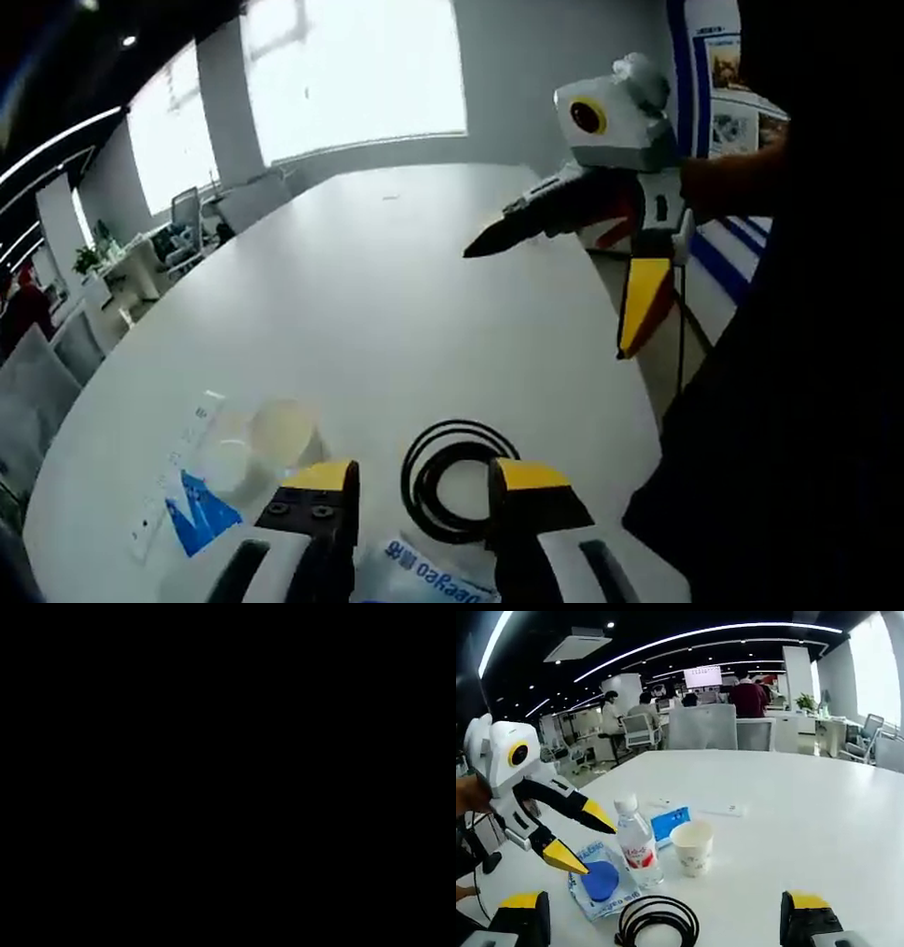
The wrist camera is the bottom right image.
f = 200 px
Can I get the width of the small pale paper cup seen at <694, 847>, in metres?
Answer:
0.068 metres
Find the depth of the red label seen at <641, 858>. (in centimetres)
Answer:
30.5 centimetres
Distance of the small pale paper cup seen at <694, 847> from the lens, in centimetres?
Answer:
30.8 centimetres
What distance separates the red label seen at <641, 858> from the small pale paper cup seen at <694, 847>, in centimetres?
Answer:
8.6 centimetres
